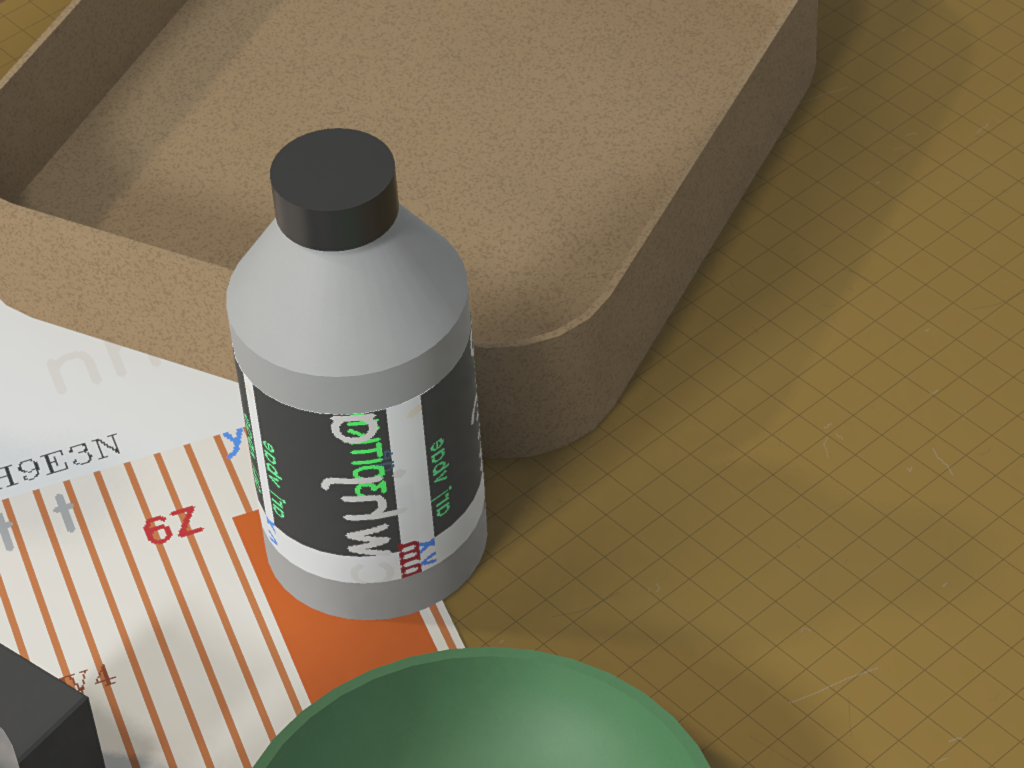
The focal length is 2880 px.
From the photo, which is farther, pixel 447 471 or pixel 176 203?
pixel 176 203

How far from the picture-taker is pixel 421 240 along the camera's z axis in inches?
27.75

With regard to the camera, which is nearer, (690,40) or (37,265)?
(37,265)

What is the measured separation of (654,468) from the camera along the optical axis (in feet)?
2.61

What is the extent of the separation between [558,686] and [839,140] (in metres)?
0.25

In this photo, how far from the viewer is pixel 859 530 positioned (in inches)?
30.57

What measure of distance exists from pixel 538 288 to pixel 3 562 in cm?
17.5

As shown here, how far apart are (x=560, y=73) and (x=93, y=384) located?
0.19 m

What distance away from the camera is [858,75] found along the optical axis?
910mm

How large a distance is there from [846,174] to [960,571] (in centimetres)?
16.1

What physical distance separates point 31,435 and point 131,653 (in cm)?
8.8

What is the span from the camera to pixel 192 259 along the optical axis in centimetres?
79.8

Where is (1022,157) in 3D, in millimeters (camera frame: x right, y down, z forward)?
(156, -69, 879)

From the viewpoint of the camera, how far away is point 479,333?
83.0cm

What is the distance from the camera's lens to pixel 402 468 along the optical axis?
2.370 feet

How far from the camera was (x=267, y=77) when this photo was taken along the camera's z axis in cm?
91.6

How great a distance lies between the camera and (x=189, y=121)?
2.962 feet

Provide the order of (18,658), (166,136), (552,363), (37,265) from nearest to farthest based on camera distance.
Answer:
(18,658), (552,363), (37,265), (166,136)

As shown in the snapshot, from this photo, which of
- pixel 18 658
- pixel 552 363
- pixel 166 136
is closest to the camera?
pixel 18 658

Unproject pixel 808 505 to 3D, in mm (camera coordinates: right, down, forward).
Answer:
(81, 33, 784)

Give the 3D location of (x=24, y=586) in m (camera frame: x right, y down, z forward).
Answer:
(-0.131, 0.054, 0.774)

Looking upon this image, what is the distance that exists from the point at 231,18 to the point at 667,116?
5.94 inches
